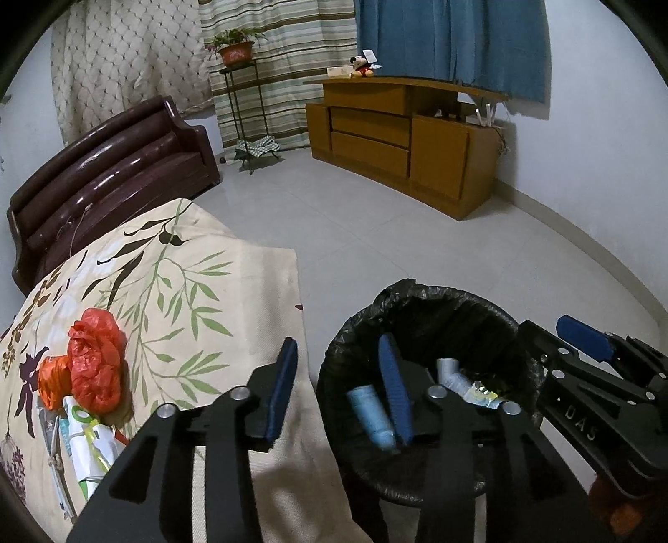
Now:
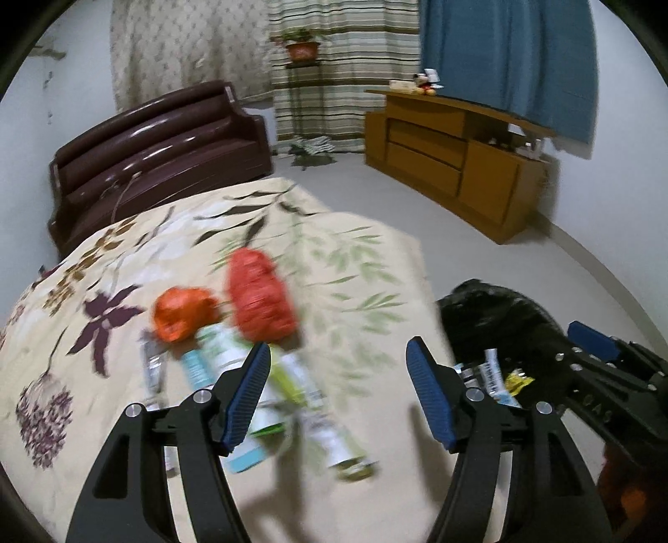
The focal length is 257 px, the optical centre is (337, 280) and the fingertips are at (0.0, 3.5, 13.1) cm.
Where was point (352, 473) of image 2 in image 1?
out of view
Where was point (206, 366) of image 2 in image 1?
[67, 435]
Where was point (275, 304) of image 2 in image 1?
[89, 380]
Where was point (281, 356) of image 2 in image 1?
[102, 434]
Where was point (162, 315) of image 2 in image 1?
[42, 386]
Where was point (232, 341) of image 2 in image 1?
[73, 415]
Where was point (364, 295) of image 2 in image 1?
[186, 355]
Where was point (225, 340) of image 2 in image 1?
[71, 413]
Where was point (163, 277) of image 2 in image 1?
[61, 338]
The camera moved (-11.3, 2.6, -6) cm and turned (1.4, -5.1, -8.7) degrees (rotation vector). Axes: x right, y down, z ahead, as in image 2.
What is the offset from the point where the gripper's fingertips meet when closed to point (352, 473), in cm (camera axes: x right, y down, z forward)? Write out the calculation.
Same point in image 1: out of view, so can't triangulate
Depth ≈ 11.5 cm
Right of the camera ≈ 0.8 cm
Down from the camera ≈ 10.9 cm
From the fingertips = (right, down, depth) - fingertips = (0.8, 10.9, 11.5) - (0.0, 3.5, 13.1) = (0.8, 7.4, -1.6) cm
Between the fingers? no
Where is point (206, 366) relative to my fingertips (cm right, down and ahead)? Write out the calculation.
Same point in image 1: (67, 435)
Lens distortion: too large to triangulate
Depth ≈ 15.4 cm
Right of the camera ≈ -9.1 cm
Down from the camera ≈ 5.9 cm
From the fingertips = (right, down, depth) - fingertips = (-9.1, 5.9, 15.4) - (0.0, 3.5, 13.1) = (-9.1, 2.4, 2.3) cm
Between the fingers? no
